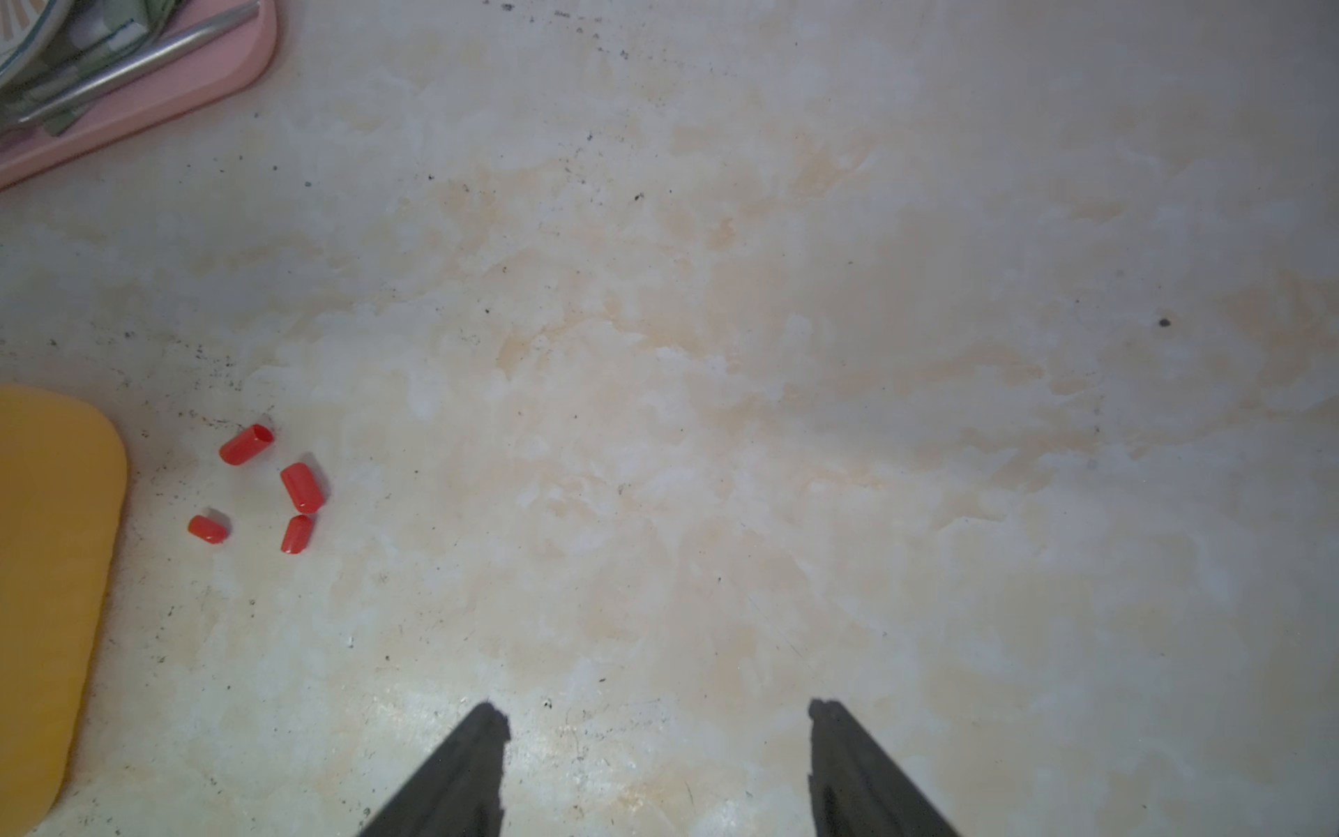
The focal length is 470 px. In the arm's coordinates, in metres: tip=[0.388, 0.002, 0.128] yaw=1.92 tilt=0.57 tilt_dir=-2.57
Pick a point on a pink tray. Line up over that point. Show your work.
Pink tray: pixel (225, 65)
Spot straight below the gripper: (700, 584)
Error right in the picture ~ -0.259 m
Error up in the picture ~ 0.255 m
Picture right, in the arm's axes = (cos(yaw), sin(yaw)) = (cos(1.92), sin(1.92)) = (-0.342, 0.940)
Picture up, in the arm's axes = (-sin(yaw), cos(yaw)) = (-0.940, -0.342)
Move = error right * picture right + error up * picture up = -0.259 * (-0.342, 0.940) + 0.255 * (-0.940, -0.342) = (-0.151, -0.331) m
New position = tip + move = (0.388, 0.002) + (-0.151, -0.331) = (0.237, -0.329) m
Distance to move = sqrt((-0.151)**2 + (-0.331)**2) = 0.364 m
Lined up already (within 0.02 m)? 0.364 >= 0.02, so no
